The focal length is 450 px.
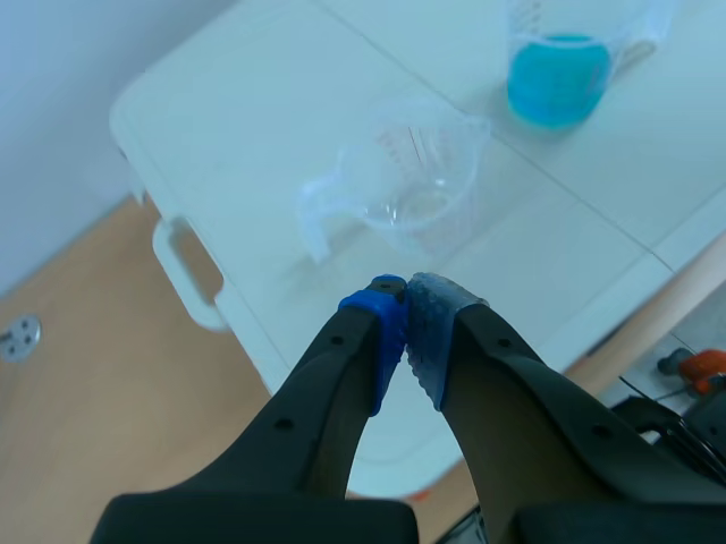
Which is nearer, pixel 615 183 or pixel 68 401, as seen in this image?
pixel 615 183

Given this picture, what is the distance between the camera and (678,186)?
1.053 ft

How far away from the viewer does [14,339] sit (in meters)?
0.718

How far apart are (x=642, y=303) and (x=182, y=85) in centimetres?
50.4

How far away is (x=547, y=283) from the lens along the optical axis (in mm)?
318

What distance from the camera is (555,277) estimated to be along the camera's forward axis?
0.318 meters

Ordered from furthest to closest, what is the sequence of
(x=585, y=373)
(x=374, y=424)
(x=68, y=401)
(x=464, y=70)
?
(x=68, y=401) → (x=585, y=373) → (x=464, y=70) → (x=374, y=424)

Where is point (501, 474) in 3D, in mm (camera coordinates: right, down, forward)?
(26, 37, 84)

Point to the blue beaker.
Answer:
(558,71)

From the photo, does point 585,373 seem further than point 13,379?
No

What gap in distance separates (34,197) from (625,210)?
801 mm

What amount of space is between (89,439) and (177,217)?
1.307ft

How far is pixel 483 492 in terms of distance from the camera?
9.1 cm

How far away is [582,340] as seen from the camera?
30.4cm

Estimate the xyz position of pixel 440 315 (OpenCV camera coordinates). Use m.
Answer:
(0.018, 0.009, 0.111)

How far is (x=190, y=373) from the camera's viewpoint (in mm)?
623

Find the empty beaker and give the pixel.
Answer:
(408, 180)

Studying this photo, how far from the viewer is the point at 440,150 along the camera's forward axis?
38.3 centimetres

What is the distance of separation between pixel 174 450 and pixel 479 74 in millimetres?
574
